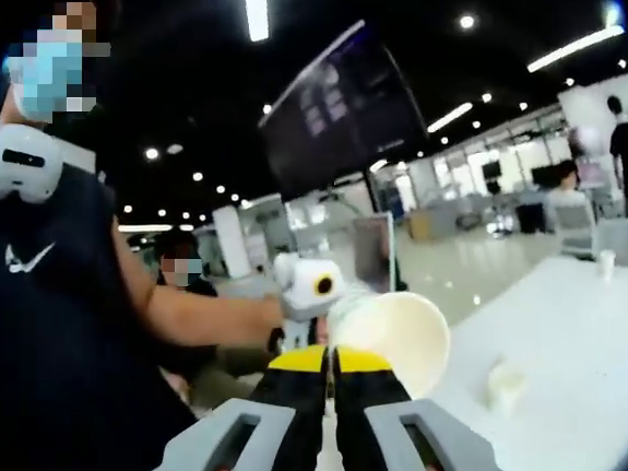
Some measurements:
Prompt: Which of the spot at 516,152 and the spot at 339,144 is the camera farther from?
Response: The spot at 516,152 is deeper.

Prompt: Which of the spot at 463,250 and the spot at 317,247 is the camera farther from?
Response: The spot at 317,247 is deeper.

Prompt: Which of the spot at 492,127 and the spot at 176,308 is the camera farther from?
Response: The spot at 492,127 is deeper.

